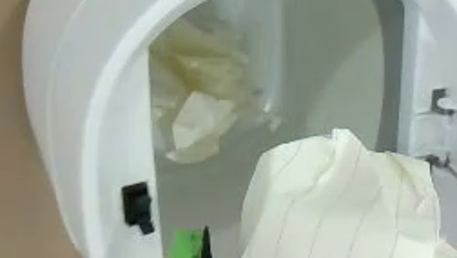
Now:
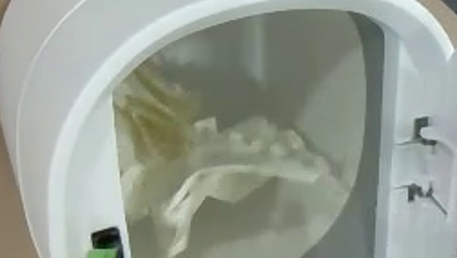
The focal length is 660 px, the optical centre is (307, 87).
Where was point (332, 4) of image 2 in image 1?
out of view
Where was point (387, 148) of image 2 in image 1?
[405, 120]
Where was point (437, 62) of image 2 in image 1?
[455, 32]
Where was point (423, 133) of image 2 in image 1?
[441, 103]
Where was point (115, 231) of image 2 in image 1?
[144, 185]
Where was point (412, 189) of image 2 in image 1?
[430, 160]
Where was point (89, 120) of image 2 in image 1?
[123, 73]
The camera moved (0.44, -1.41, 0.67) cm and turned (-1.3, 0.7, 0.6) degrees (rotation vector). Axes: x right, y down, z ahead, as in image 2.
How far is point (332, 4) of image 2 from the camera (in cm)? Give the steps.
Match in image 1: out of view, so can't triangulate
Depth by eye ≈ 17.4 cm
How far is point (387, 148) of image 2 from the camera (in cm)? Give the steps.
Match in image 1: (405, 120)
Lens distortion: small
Without the rotation = (405, 120) rotated by (1.3, -0.7, -0.6) degrees = (397, 104)
Parallax in y = 104 − 148 = -44 px
Pixels from centre = 104 − 87 = 17 px
Depth = (focal length × move down − pixels from centre × move ahead) ÷ parallax = (660 × (-1.41) − 17 × 0.67) ÷ (-44) = (-930.6 − 11.39) ÷ (-44) = -941.99 ÷ (-44) = 21.4 cm
